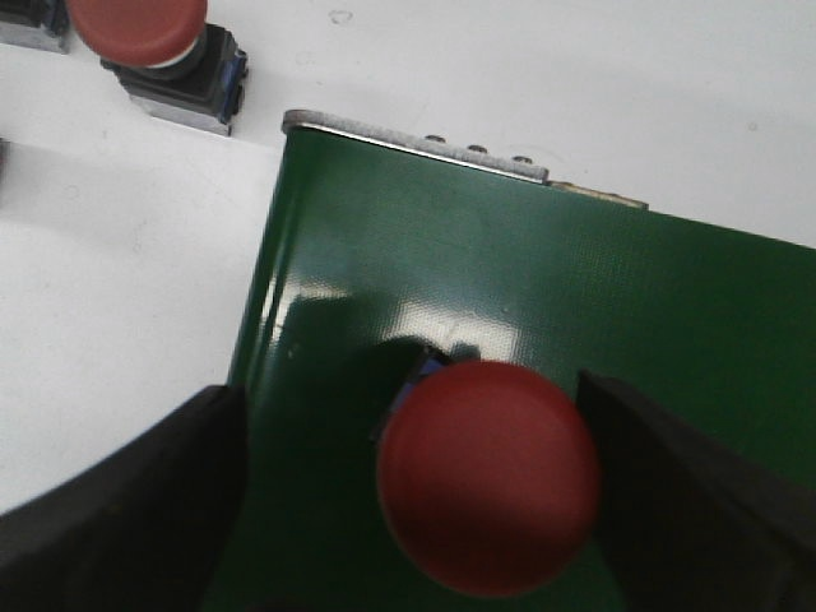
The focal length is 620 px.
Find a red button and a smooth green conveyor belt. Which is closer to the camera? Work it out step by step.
Red button: pixel (488, 474), depth ≈ 10.2 cm
Smooth green conveyor belt: pixel (395, 251), depth ≈ 18.3 cm
Compare the depths: 10.2 < 18.3
Closer to the camera: red button
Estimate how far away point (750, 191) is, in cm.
27.0
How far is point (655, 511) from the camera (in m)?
0.09
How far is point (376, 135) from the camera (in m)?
0.18
